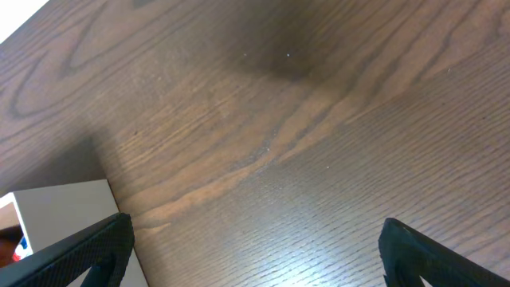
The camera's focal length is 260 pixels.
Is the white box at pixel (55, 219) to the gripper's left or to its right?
Left
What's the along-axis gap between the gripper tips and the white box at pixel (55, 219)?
111 mm
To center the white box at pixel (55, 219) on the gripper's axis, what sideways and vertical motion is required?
182 mm to the left, then 91 mm down
